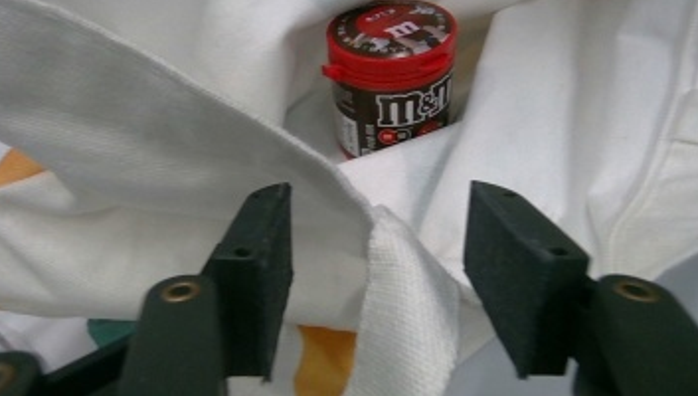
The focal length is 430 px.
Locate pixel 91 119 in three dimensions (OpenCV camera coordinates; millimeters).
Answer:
(-63, -19, 102)

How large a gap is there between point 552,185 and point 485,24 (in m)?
0.121

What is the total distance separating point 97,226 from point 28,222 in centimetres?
2.0

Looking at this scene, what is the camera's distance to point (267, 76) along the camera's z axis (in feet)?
0.676

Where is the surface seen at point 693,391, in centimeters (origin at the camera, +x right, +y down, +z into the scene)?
(4.0, 2.3, 5.1)

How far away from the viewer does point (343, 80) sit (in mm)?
209

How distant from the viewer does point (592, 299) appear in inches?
2.75

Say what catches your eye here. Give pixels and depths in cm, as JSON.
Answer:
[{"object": "jar", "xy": [392, 74], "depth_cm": 19.7}]

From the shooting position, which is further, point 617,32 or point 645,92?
point 617,32

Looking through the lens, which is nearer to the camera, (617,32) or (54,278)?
(54,278)

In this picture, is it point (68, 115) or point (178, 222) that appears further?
point (178, 222)

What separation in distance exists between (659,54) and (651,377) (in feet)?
0.633

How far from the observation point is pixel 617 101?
19.7cm

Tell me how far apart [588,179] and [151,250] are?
0.181 meters

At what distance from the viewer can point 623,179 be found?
184 millimetres

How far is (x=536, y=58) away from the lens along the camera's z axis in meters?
0.243

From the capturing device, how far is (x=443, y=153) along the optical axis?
21.2 centimetres

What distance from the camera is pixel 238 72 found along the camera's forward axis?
201 millimetres
